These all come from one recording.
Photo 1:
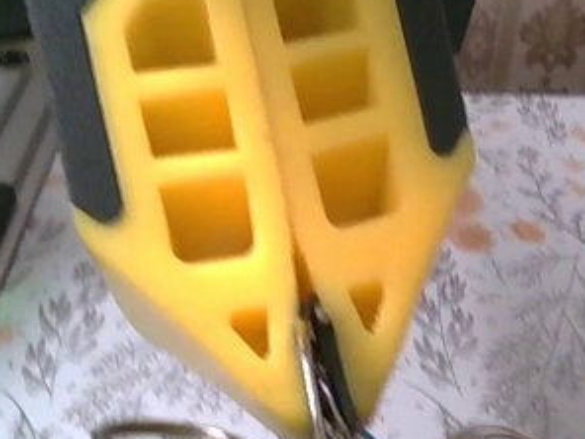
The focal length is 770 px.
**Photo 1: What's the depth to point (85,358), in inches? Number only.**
15.9

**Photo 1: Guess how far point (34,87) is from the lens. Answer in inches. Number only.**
24.6

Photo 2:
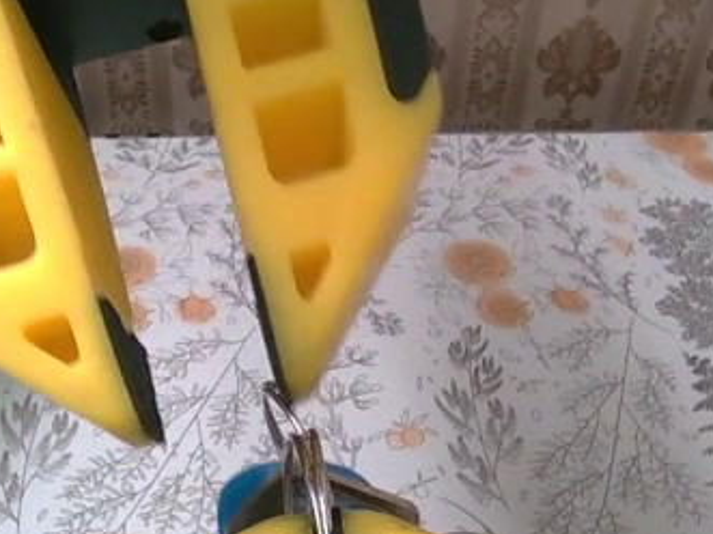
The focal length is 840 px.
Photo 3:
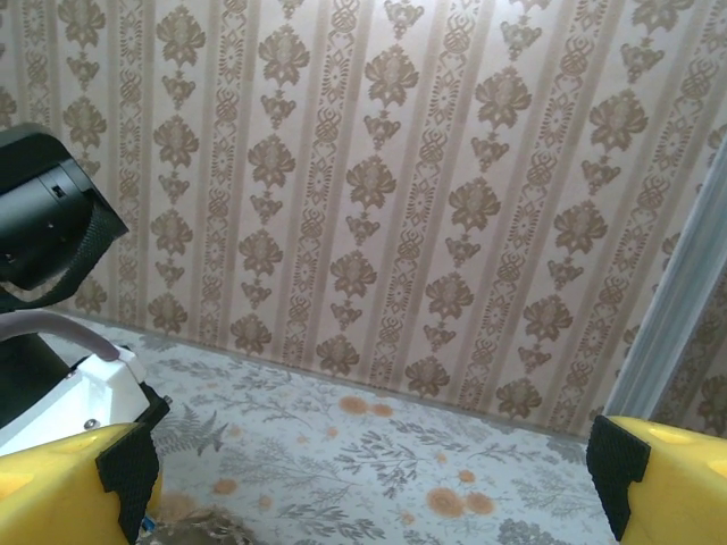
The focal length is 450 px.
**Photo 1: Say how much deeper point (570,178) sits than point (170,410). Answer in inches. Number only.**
6.2

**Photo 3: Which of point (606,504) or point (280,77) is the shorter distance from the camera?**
point (606,504)

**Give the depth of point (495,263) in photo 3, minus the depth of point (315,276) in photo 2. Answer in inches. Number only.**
20.3

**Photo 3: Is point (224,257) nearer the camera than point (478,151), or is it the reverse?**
point (478,151)

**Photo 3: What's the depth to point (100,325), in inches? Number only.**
27.2

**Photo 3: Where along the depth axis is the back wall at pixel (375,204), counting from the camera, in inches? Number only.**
24.1

